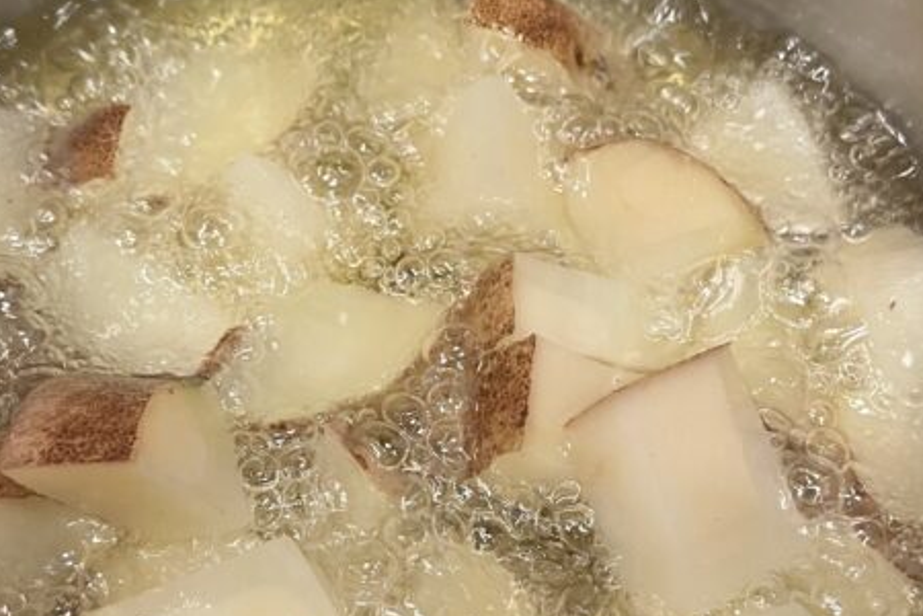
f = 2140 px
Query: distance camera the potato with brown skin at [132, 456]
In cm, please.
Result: 28.5
